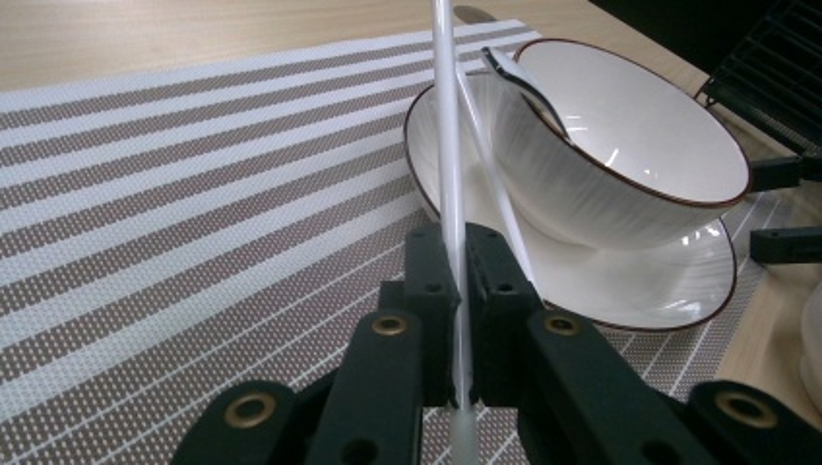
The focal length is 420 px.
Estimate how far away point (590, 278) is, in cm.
20.8
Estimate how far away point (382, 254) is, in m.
0.19
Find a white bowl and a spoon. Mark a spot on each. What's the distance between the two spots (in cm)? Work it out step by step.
White bowl: pixel (617, 188), depth ≈ 15.1 cm
Spoon: pixel (506, 68), depth ≈ 13.9 cm
Offset across the image ≈ 5.7 cm
Depth offset = 15.1 − 13.9 = 1.2 cm
Straight-line distance = √(offset across the image² + depth offset²) = √(5.7² + 1.2²) = 5.8 cm
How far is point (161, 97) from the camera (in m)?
0.22
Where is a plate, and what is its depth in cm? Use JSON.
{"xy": [654, 289], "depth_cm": 21.0}
